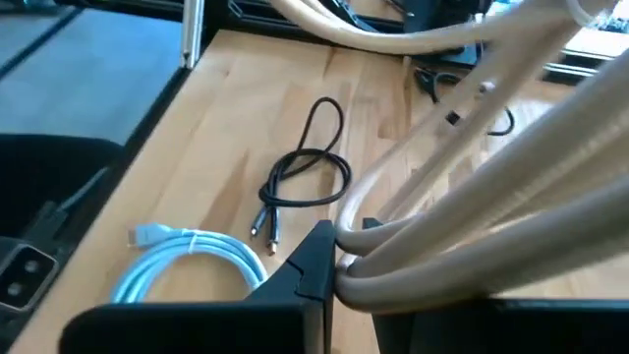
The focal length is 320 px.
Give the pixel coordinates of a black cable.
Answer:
(307, 177)

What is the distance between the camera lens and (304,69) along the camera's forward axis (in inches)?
18.72

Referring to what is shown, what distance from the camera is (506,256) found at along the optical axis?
5.7 centimetres

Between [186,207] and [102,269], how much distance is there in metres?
0.090

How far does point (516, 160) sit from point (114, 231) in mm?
349

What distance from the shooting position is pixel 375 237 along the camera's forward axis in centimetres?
9.0

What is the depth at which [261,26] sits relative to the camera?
0.511 m

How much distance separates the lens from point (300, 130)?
0.405 metres

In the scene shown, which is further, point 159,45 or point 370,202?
point 159,45

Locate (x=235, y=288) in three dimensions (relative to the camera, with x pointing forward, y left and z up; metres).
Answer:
(0.288, 0.078, -0.100)

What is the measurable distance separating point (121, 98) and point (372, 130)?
0.341 meters

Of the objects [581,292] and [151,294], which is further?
[581,292]

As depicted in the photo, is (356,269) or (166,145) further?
(166,145)

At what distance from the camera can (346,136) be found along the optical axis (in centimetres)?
40.5

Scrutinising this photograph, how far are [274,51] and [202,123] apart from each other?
178 millimetres

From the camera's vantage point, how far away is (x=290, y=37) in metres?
0.514

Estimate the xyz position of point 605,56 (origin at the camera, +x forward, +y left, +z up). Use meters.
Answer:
(0.522, -0.471, 0.201)

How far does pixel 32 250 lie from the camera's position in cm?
25.2
